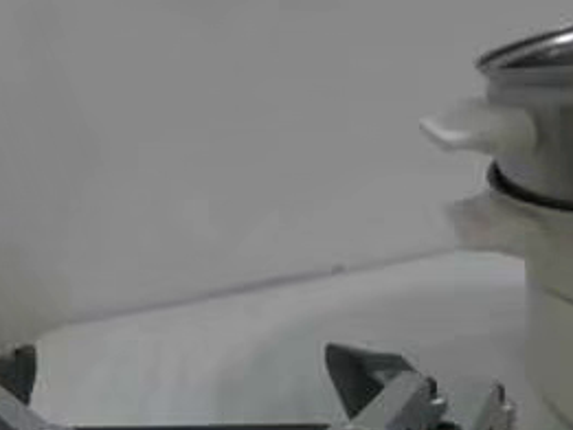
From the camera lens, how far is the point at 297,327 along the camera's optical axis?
26.41 inches

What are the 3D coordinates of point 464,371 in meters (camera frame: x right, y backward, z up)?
(0.123, -0.554, -0.112)

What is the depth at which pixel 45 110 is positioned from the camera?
726 millimetres

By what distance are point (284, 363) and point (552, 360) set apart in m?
0.221

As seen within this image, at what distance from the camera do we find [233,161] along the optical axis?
2.481ft

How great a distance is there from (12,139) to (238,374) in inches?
13.85

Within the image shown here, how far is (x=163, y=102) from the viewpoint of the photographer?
73.5 cm

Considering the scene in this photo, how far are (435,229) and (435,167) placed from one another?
6.4cm

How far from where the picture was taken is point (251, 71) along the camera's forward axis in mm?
735

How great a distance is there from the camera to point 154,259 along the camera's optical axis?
0.775 m

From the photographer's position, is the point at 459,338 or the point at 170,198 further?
the point at 170,198

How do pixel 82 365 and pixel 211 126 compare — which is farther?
pixel 211 126

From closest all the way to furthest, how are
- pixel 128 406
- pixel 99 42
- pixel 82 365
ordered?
1. pixel 128 406
2. pixel 82 365
3. pixel 99 42

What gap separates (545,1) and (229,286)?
42.0 centimetres

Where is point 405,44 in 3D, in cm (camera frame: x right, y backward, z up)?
(11.3, -74.3, 16.9)

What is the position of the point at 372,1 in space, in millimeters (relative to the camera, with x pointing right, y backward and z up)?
(81, -730, 210)

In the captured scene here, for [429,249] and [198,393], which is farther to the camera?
[429,249]

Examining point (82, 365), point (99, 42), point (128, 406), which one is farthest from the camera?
point (99, 42)

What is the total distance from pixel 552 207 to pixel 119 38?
1.547 ft

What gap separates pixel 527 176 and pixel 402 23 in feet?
1.181

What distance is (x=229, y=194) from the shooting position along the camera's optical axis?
30.10 inches

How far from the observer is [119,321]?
0.753 m

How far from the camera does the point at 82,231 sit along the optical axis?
76.2 cm
